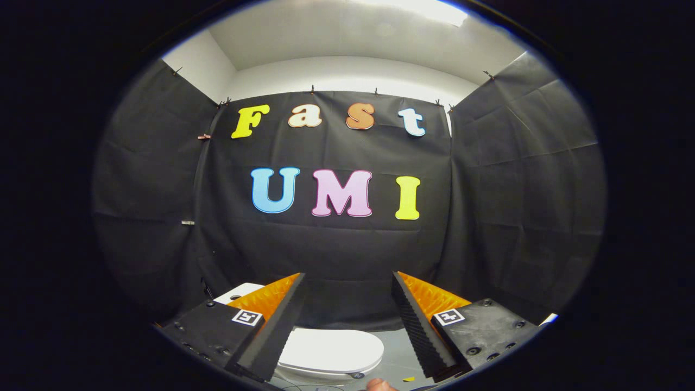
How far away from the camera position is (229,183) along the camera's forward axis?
937mm

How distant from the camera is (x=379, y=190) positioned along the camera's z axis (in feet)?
3.478

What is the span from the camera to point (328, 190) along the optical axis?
1018 millimetres

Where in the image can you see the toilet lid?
[331,350]

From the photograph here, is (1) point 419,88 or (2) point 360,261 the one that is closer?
(2) point 360,261

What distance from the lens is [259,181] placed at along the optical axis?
966 millimetres

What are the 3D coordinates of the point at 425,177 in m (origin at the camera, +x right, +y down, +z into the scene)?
(0.491, -0.190, 1.110)

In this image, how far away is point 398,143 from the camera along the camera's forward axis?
111.4 centimetres

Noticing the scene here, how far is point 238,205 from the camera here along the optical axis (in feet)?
3.059

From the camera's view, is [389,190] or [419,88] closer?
[389,190]

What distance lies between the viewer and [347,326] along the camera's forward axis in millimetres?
984

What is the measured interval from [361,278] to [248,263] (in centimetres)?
71.4

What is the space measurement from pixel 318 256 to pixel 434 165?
1.016 meters

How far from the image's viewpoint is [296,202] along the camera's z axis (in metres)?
0.984

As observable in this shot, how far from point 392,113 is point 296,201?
97.5cm

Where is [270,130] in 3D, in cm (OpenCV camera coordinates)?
(-54.2, -55.1, 100.9)

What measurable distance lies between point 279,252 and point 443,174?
123.1cm
